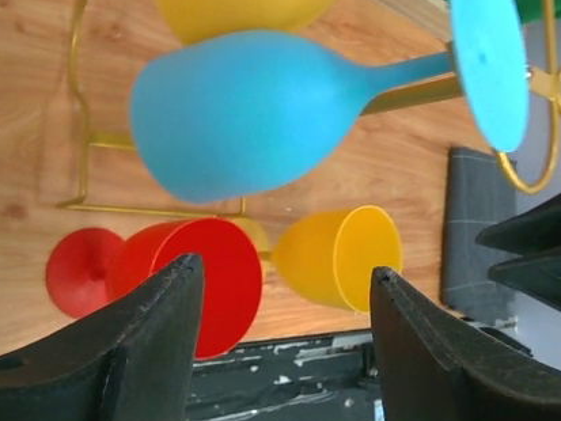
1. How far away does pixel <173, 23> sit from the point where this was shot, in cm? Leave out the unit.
27.8
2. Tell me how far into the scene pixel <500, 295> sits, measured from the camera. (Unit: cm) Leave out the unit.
85.0
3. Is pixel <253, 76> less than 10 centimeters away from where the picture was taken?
No
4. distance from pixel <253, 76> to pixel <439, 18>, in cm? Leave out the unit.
59.9
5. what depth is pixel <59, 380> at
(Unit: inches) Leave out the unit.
2.4
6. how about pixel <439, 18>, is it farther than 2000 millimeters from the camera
No
